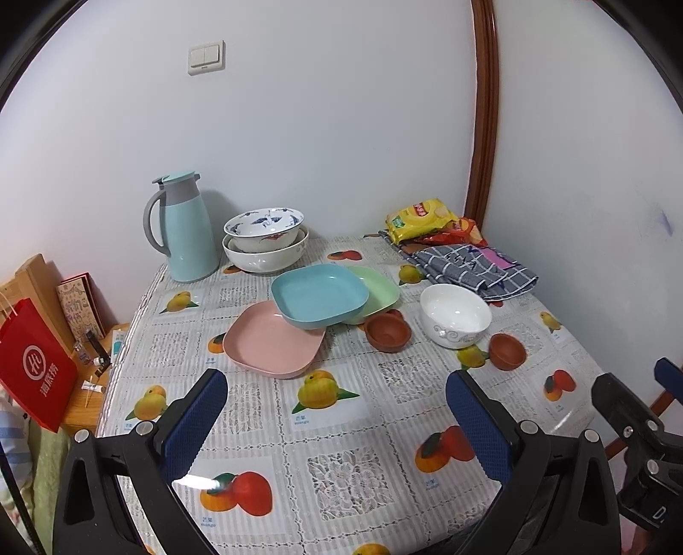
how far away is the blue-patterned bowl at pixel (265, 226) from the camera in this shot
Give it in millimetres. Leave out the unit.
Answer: 625
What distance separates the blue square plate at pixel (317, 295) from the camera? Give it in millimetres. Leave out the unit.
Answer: 434
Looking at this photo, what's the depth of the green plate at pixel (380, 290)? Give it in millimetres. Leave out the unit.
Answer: 503
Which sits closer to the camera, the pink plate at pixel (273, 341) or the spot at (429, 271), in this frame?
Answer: pink plate at pixel (273, 341)
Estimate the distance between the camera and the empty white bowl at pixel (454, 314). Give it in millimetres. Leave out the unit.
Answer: 427
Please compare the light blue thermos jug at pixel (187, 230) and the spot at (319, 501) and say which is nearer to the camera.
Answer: spot at (319, 501)
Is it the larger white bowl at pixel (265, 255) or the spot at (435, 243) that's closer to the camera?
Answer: larger white bowl at pixel (265, 255)
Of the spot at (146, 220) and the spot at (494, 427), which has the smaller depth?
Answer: spot at (494, 427)
